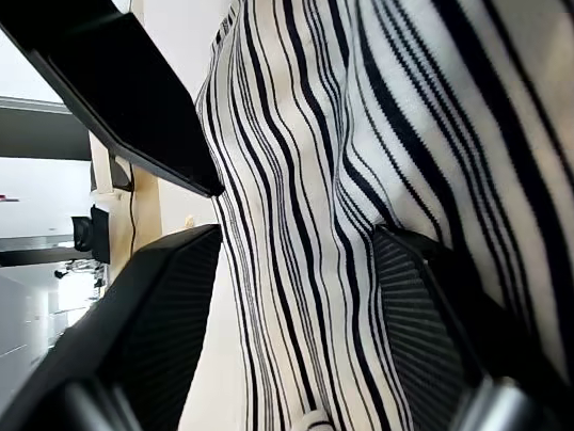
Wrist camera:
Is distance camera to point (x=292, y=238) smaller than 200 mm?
yes
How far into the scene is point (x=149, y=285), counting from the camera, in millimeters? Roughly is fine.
~63 mm
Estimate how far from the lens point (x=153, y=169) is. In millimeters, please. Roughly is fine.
~102 mm
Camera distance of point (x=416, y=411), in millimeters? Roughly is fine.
~68 mm
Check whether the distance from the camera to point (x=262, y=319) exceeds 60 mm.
yes
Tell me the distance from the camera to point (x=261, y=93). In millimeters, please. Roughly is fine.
~138 mm
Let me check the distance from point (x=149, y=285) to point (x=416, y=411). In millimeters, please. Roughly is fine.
~61 mm
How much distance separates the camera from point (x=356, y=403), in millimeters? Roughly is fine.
~103 mm
